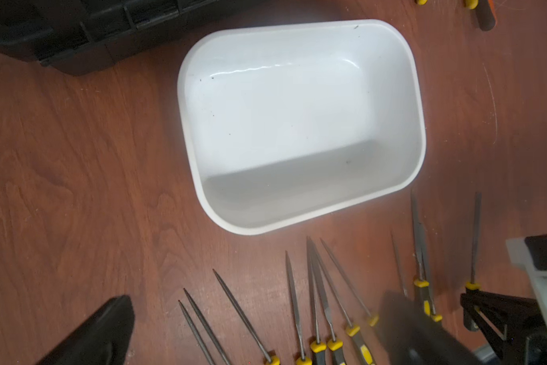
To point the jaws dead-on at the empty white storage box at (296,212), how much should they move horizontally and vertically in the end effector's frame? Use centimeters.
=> 3.5 centimeters right; 7.3 centimeters down
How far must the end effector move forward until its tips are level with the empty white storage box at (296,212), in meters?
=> Roughly 0.138 meters
